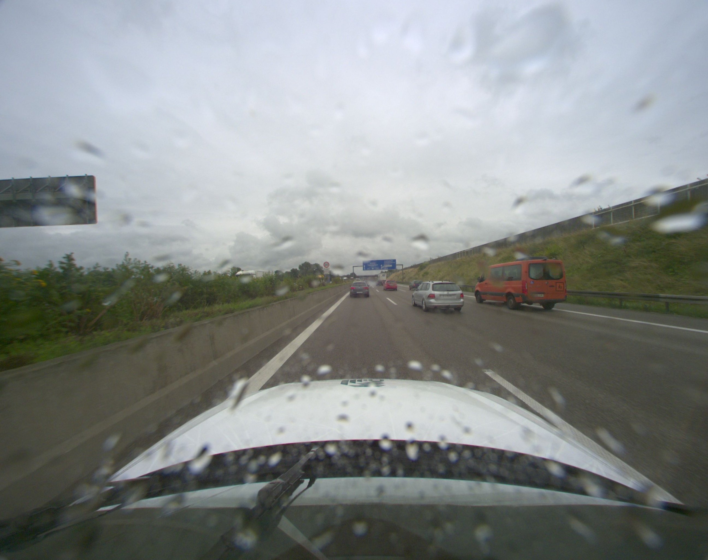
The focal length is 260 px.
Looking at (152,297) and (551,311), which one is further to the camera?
(551,311)

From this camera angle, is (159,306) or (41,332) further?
(159,306)

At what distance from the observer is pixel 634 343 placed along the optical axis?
598cm

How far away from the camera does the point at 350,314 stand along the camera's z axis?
1186 centimetres

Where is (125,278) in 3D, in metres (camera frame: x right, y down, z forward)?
(-4.29, 0.00, 4.87)

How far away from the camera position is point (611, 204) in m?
32.3

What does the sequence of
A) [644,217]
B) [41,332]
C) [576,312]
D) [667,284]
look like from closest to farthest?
1. [41,332]
2. [576,312]
3. [667,284]
4. [644,217]

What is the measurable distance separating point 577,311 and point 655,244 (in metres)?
13.6

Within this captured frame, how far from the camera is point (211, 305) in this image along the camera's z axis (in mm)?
7287

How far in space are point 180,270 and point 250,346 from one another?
2797 mm

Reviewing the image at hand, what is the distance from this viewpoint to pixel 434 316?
10556 millimetres

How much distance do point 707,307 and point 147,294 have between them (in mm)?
18289

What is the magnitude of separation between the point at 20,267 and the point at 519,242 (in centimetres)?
4987

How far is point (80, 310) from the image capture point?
4.00m

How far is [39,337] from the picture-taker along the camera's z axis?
3.24m

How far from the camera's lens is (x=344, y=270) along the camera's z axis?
112 ft

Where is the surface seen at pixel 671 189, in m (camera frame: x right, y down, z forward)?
(25.43, -7.18, 21.58)

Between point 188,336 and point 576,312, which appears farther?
point 576,312

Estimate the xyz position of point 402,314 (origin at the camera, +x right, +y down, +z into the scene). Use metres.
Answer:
(1.87, 1.53, 11.39)

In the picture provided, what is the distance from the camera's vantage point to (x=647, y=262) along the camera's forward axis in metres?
17.5

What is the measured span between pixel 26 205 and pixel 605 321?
30.0 metres

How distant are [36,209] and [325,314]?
65.8 ft

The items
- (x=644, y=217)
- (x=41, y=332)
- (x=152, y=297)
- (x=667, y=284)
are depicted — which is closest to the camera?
(x=41, y=332)
